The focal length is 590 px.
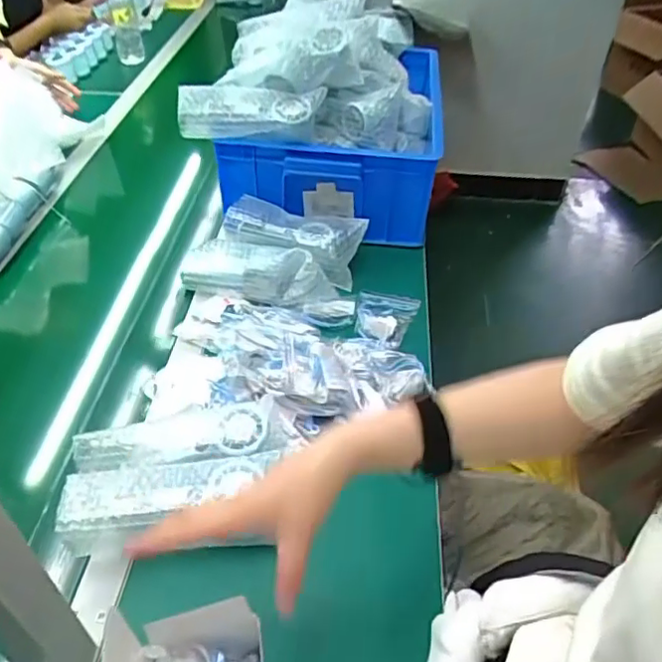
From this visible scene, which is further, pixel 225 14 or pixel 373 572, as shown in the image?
pixel 225 14

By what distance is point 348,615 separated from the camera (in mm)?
519

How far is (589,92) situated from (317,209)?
71.14 inches

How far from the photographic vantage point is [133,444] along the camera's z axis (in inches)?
22.33

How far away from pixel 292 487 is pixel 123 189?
931 mm

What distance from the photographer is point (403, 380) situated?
2.400 ft

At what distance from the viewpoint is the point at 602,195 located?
2411 millimetres

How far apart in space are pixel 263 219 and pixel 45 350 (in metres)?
0.529

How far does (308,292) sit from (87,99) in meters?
0.805

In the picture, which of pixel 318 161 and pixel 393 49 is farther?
pixel 393 49

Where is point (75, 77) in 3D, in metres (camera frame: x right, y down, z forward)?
(-0.595, -0.591, 1.378)

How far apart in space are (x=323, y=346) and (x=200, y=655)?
1.303 feet

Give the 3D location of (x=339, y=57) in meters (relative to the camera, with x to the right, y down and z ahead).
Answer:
(0.012, -0.394, 0.852)

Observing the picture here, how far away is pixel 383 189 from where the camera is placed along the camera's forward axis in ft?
2.977

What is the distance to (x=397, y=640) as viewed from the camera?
0.515m

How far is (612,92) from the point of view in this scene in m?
2.294

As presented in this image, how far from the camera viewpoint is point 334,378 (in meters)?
0.689

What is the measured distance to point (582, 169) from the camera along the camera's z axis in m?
2.418

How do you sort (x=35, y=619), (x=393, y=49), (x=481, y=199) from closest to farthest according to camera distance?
(x=35, y=619), (x=393, y=49), (x=481, y=199)

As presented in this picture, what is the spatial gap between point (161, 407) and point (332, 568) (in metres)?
0.290

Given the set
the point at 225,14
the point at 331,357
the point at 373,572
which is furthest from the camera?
the point at 225,14

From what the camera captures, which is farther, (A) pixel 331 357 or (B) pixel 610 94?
(B) pixel 610 94

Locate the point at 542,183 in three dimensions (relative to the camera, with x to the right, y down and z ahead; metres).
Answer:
(0.807, -0.564, 2.263)
